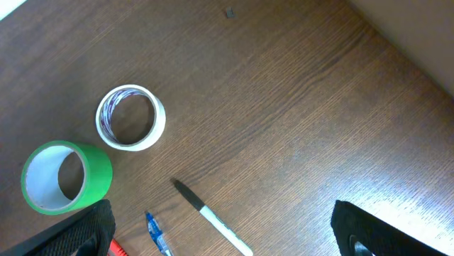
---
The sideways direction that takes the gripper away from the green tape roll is right.
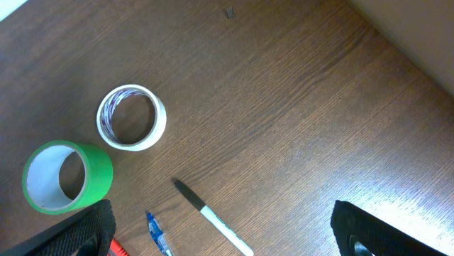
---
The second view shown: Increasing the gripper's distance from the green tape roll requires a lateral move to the right.
